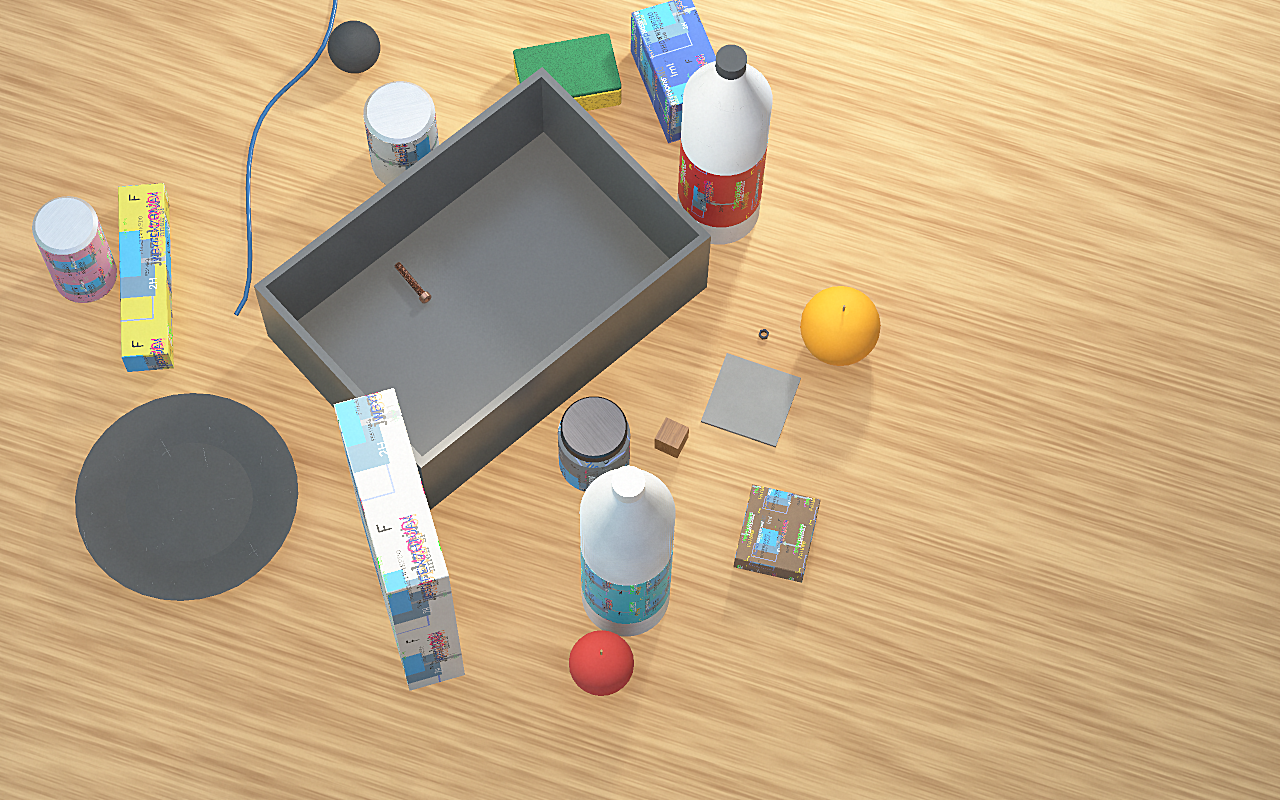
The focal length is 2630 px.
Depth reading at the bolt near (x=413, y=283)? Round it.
About 2.7 m
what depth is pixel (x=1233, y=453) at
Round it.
About 2.7 m
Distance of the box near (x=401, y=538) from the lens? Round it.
About 2.3 m
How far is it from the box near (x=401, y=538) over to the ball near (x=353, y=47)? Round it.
About 0.7 m
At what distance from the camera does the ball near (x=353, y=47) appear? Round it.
About 2.8 m
